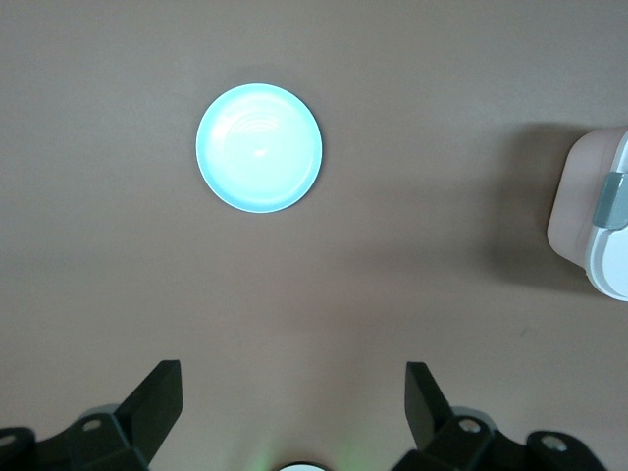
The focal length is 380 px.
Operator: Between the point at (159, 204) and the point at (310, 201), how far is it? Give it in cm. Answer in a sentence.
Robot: The Euclidean distance from the point at (310, 201) to the point at (159, 204) measures 23.9 cm.
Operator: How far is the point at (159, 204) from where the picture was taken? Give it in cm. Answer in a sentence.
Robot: The point at (159, 204) sits 60.0 cm from the camera.
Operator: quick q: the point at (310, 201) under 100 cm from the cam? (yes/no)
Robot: Yes.
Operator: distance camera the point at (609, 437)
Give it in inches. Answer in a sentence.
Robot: From where the picture was taken, the point at (609, 437) is about 26.8 in away.
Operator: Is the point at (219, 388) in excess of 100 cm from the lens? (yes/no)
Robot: No.
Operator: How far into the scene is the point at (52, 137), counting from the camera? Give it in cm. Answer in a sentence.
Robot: The point at (52, 137) lies at roughly 57.9 cm from the camera.
